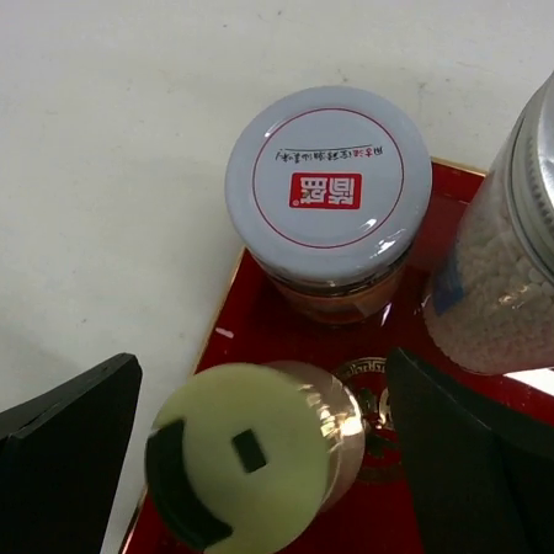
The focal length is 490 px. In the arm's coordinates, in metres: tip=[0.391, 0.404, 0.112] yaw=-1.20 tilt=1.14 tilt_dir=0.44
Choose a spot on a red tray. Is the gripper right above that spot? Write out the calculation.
Red tray: at (362, 544)
Going straight down, the gripper lands at: (261, 362)
Offset right in the picture ≈ 0.027 m
Offset up in the picture ≈ -0.068 m
Picture right, in the arm's axes = (cos(yaw), sin(yaw)) = (cos(-1.20), sin(-1.20)) = (0.362, -0.932)
Picture up, in the arm's axes = (-sin(yaw), cos(yaw)) = (0.932, 0.362)
Move = offset right * picture right + offset up * picture up = 0.027 * (0.362, -0.932) + (-0.068) * (0.932, 0.362) = (-0.054, -0.050) m
Goal = tip + move = (0.391, 0.404) + (-0.054, -0.050) = (0.337, 0.354) m
Distance to move = sqrt((-0.054)^2 + (-0.050)^2) = 0.074 m
Lined up (within 0.02 m)? 0.074 >= 0.02, so no
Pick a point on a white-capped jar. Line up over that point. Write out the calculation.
White-capped jar: at (329, 171)
Going straight down, the gripper lands at: (261, 362)
Offset right in the picture ≈ 0.025 m
Offset up in the picture ≈ 0.053 m
Picture right, in the arm's axes = (cos(yaw), sin(yaw)) = (cos(-1.20), sin(-1.20)) = (0.362, -0.932)
Picture up, in the arm's axes = (-sin(yaw), cos(yaw)) = (0.932, 0.362)
Move = offset right * picture right + offset up * picture up = 0.025 * (0.362, -0.932) + 0.053 * (0.932, 0.362) = (0.058, -0.004) m
Goal = tip + move = (0.391, 0.404) + (0.058, -0.004) = (0.449, 0.400) m
Distance to move = sqrt(0.058^2 + (-0.004)^2) = 0.058 m
Lined up before the move (within 0.02 m)? 0.058 >= 0.02, so no
